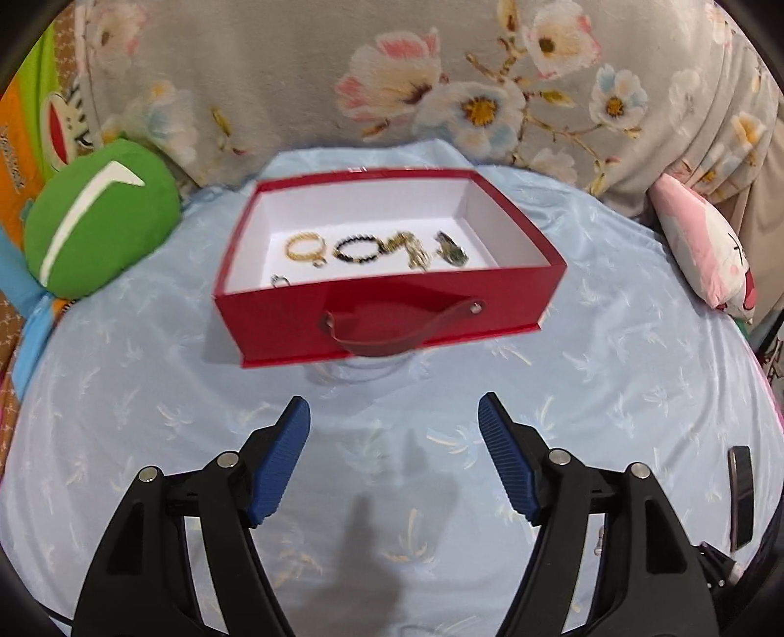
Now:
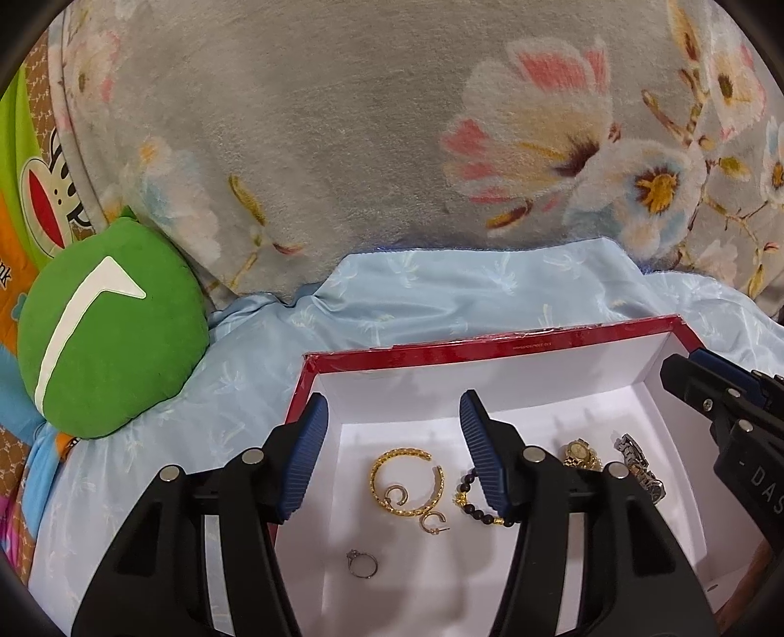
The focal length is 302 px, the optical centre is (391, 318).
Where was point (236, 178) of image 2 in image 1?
[217, 107]
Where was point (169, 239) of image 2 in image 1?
[158, 150]
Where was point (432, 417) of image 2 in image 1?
[322, 224]
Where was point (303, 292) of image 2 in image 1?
[247, 180]
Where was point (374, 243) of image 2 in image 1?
[295, 146]
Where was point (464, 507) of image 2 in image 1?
[337, 256]
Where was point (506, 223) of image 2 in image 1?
[374, 132]
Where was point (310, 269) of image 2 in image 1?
[254, 164]
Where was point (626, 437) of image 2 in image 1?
[440, 232]
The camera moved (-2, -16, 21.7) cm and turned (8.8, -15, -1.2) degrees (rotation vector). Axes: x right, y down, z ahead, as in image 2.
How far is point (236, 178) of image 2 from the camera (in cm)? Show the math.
Match in image 1: (217, 107)
Lens distortion: too large to triangulate
Depth ~ 27.2 cm
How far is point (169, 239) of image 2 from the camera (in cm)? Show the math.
Match in image 1: (158, 150)
Lens distortion: too large to triangulate
Depth ~ 33.6 cm
